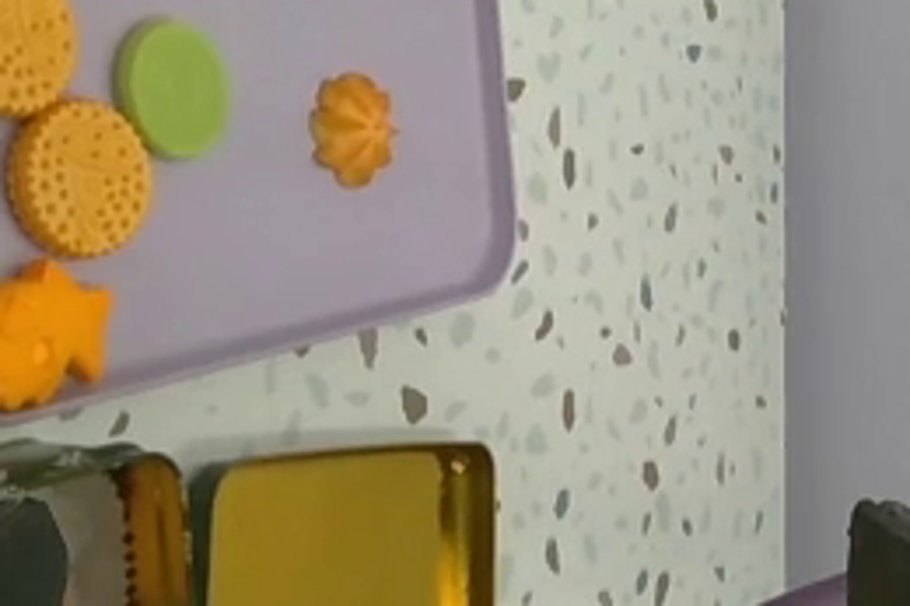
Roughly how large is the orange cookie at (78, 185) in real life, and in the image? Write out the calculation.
Real size ~ 4.7 cm
Edges: (78, 99), (78, 257)
Apparent size = 257 - 99 = 158 px
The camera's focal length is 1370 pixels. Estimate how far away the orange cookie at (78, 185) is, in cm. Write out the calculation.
Distance = focal length * real size / apparent size = 1370 * 4.7 / 158 = 40.8 cm
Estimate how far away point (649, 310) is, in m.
0.752
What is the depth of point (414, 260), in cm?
56.1
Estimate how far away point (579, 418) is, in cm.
68.4
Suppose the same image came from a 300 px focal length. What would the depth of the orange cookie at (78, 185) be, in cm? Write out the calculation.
Distance = focal length * real size / apparent size = 300 * 4.7 / 158 = 8.9 cm
